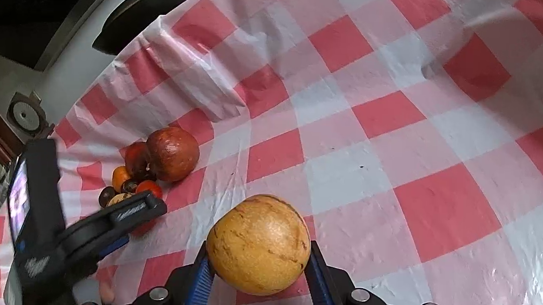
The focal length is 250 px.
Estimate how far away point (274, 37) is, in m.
0.240
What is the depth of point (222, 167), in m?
0.261
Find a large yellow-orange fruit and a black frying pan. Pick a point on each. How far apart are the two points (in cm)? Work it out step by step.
Large yellow-orange fruit: pixel (257, 247), depth: about 9.5 cm
Black frying pan: pixel (130, 18), depth: about 39.7 cm
Offset in the image plane: about 49.1 cm
Depth offset = 39.7 - 9.5 = 30.2 cm
Total distance = sqrt(offset in the image plane^2 + depth offset^2) = sqrt(49.1^2 + 30.2^2) = 57.6 cm
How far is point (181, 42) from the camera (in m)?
0.238
